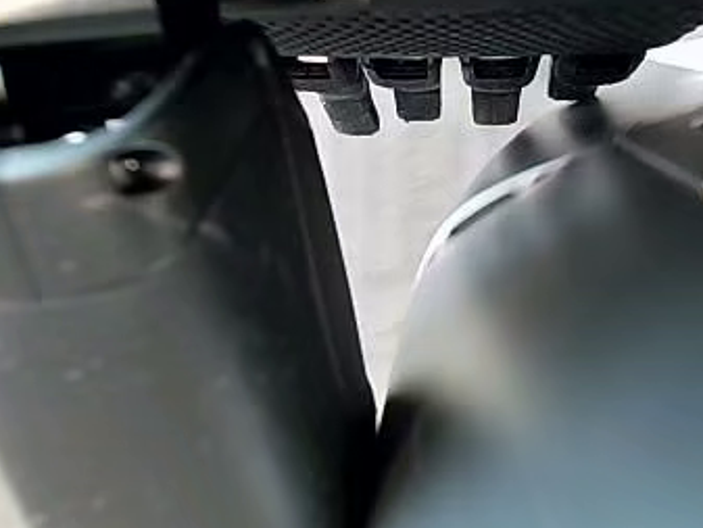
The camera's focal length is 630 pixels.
Need depth of the spot at pixel [399, 518] from the camera. Give it in inches. -> 2.9 in
How far off is the spot at pixel [3, 92] from the spot at pixel [520, 493] in inches? -> 2.4 in
camera to the spot at pixel [167, 445] distance pls
Give it in inches. -> 2.4 in
Which of the spot at pixel [291, 63] or the spot at pixel [282, 272] is the shorter distance from the camera? -> the spot at pixel [282, 272]
In this picture, how far from the camera is the spot at pixel [520, 493] in inches? -> 2.5 in
